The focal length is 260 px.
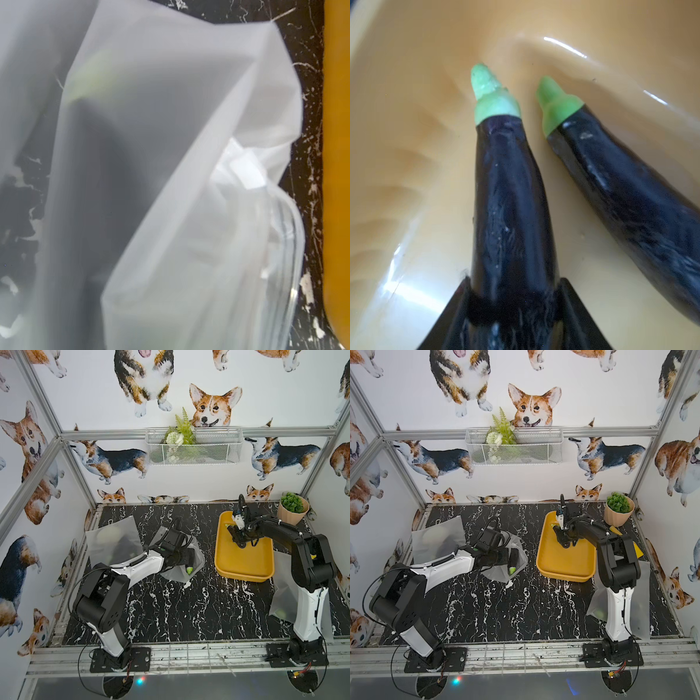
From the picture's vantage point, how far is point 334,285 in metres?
0.186

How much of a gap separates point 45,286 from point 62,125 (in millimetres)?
83

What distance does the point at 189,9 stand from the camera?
0.605 feet

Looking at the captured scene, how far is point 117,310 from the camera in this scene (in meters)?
0.117

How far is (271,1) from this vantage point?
216mm

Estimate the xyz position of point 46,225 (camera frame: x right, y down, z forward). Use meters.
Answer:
(-0.070, 0.026, 0.133)

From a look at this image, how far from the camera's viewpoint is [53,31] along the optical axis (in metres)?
0.144

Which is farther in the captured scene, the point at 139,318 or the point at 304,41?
the point at 304,41

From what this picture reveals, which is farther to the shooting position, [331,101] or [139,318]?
[331,101]

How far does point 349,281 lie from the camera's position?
0.175 m

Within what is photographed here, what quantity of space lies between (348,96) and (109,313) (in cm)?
19.0

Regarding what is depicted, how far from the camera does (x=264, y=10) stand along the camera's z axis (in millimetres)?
212

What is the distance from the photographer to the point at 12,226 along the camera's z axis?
0.126 m

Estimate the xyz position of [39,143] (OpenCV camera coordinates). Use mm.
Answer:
(-75, -17, 135)

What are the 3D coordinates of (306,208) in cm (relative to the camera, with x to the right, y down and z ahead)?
(9.0, 2.3, 20.8)

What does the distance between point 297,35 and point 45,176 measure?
0.691ft

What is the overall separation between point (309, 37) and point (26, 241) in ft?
0.807

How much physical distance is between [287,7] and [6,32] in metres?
0.203

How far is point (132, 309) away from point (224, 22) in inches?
7.25

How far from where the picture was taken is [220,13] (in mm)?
195

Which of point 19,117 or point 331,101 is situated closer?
point 19,117
